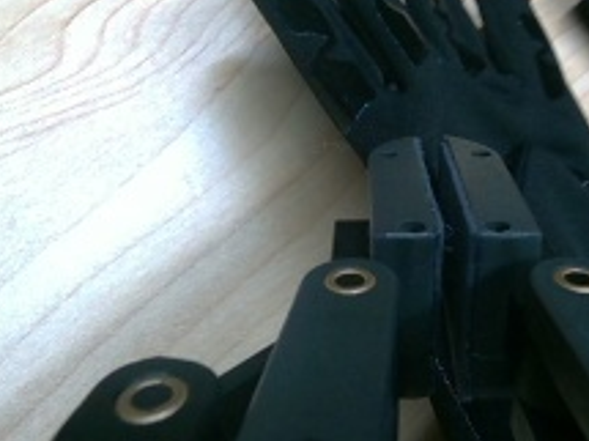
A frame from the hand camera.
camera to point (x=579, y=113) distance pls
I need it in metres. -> 0.17
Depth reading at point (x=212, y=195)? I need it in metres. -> 0.14
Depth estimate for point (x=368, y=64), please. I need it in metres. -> 0.14
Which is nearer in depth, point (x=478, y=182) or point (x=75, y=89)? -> point (x=478, y=182)
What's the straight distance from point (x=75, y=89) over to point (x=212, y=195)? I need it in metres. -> 0.04
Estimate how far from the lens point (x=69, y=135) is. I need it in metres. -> 0.14
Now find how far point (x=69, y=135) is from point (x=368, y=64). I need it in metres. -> 0.07
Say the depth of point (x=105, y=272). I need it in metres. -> 0.13
